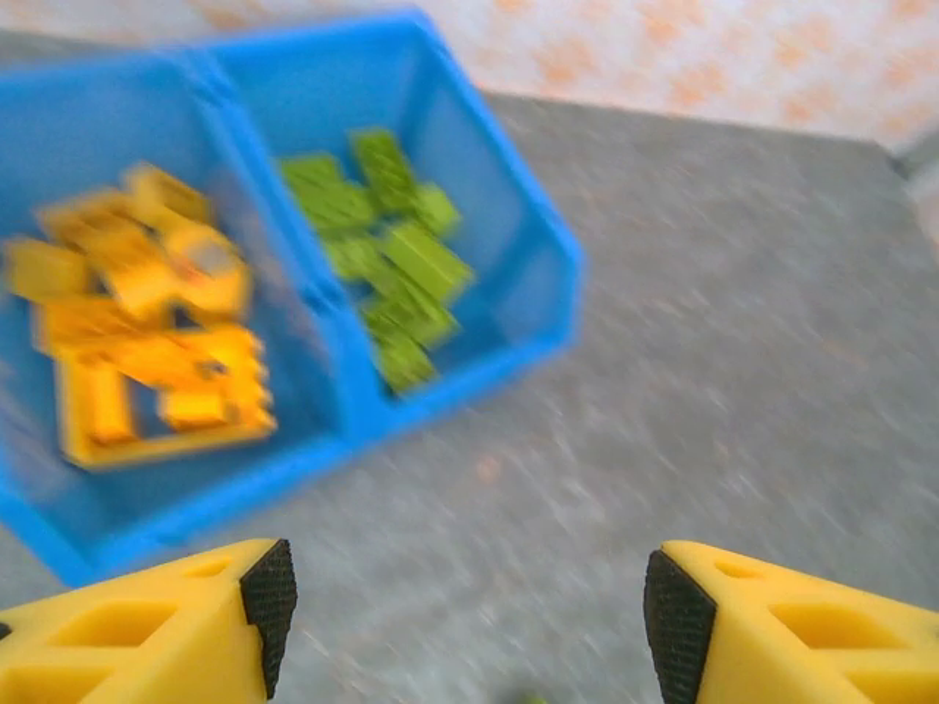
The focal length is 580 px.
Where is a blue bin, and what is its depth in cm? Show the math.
Position in the image: (213, 110)
Opposite edges: (238, 38), (304, 477)
Size in pixels = sqrt((304 - 238)^2 + (477 - 38)^2) = 444 px
True size ≈ 25.1 cm
Distance = focal length * true size / size in pixels = 580 * 25.1 / 444 = 32.8 cm
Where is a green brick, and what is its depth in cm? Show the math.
Position in the image: (389, 175)
Opposite edges: (365, 179), (407, 160)
Size in pixels = sqrt((407 - 365)^2 + (179 - 160)^2) = 46 px
True size ≈ 3.6 cm
Distance = focal length * true size / size in pixels = 580 * 3.6 / 46 = 45.4 cm
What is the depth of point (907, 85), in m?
0.599
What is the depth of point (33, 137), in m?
0.305
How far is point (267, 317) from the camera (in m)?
0.369
